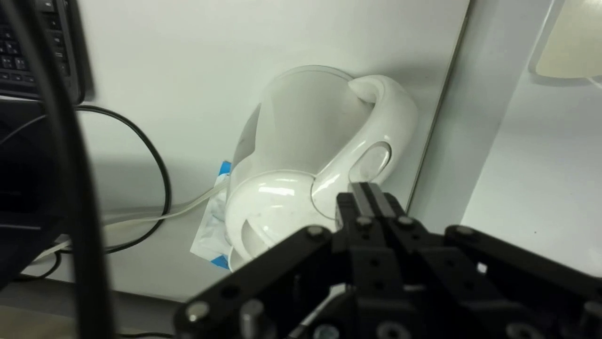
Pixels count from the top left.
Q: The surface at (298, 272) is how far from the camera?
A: 10.5 cm.
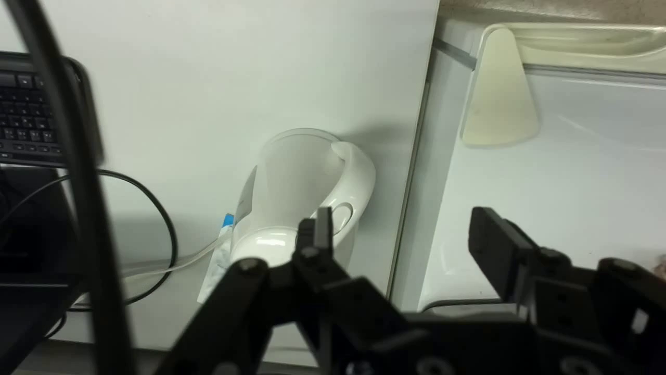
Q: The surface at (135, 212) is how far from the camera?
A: 61.4 cm.
